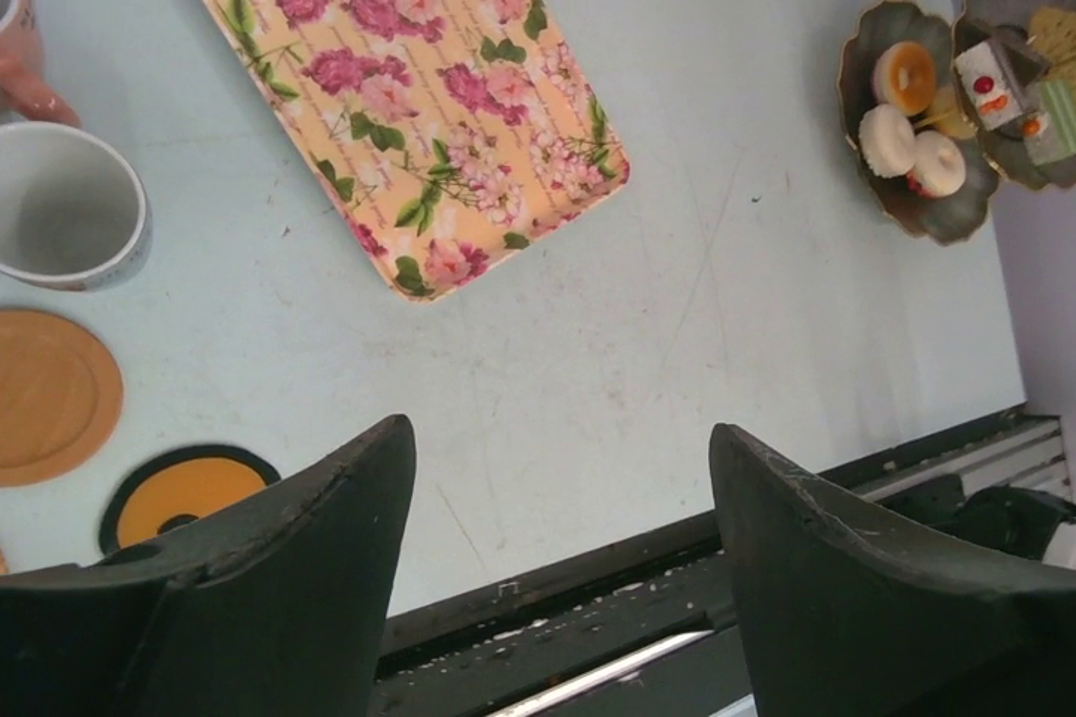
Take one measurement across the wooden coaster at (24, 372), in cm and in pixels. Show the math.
Actual size ≈ 8.8 cm
Opposite edges: (26, 311), (26, 484)
Size in the image = 484 − 311 = 173 px
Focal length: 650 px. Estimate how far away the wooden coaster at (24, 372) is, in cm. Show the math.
Depth = focal length × actual size / size in the image = 650 × 8.8 / 173 = 33.1 cm
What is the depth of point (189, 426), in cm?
35.9
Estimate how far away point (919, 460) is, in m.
0.65
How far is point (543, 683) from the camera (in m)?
0.44
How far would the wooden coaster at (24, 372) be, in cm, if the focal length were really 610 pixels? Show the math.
Depth = focal length × actual size / size in the image = 610 × 8.8 / 173 = 31.0 cm
